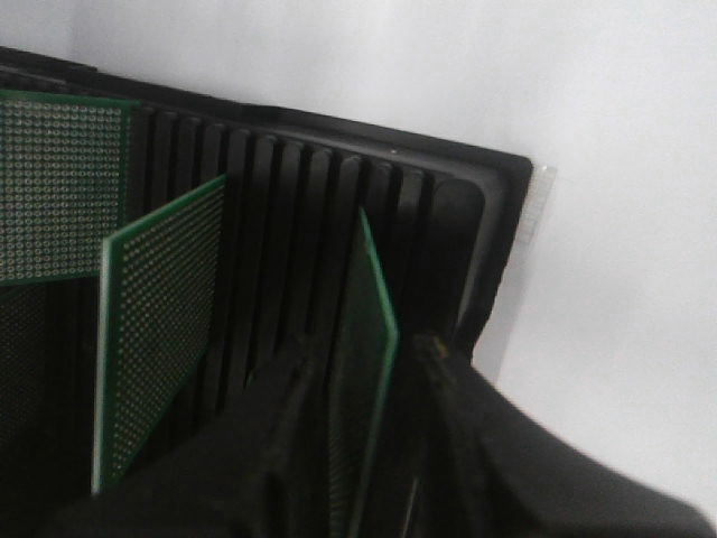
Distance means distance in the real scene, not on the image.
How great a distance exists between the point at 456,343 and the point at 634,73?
0.093m

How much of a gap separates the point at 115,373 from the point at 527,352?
0.122 meters

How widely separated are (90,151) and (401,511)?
14.9cm

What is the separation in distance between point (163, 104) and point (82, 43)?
7.7 cm

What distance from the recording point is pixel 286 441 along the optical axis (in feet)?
0.249

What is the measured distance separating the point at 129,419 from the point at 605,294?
136 mm

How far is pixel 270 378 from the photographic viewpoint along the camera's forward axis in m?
0.100

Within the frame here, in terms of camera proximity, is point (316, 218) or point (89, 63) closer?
point (316, 218)

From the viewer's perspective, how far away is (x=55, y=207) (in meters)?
0.176

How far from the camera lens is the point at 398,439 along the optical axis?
0.163 meters

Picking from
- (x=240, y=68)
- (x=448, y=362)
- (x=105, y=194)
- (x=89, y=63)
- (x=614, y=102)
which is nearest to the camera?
(x=448, y=362)

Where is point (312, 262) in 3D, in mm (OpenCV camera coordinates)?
(-14, 6, 166)

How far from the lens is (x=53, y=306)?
21.3 cm

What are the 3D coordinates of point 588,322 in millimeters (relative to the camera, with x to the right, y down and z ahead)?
(71, 24, 170)

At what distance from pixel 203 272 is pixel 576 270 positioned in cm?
11.4

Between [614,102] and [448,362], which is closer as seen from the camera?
[448,362]

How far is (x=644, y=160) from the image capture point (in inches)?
6.29

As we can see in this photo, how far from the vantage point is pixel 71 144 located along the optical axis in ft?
0.569

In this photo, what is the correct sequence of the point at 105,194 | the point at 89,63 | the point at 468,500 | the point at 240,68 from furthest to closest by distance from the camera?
the point at 89,63 → the point at 240,68 → the point at 105,194 → the point at 468,500

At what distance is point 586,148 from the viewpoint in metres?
0.165

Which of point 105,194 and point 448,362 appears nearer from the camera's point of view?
point 448,362

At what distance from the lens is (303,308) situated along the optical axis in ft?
0.559

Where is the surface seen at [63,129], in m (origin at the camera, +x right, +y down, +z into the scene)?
(-0.091, -0.035, 0.171)
